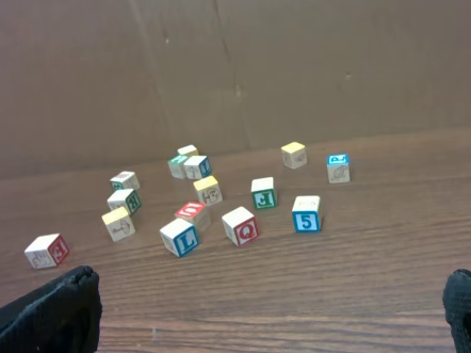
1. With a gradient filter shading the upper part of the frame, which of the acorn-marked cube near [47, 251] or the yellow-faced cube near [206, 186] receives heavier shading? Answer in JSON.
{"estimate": "the yellow-faced cube"}
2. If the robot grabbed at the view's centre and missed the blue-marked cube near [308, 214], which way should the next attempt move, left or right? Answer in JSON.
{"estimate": "right"}
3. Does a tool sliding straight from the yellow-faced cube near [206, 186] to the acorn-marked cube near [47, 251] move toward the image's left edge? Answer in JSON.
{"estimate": "yes"}
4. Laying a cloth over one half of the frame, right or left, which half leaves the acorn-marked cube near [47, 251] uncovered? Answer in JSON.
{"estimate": "right"}
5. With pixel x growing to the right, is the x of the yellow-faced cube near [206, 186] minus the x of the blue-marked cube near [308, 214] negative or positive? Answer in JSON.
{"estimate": "negative"}
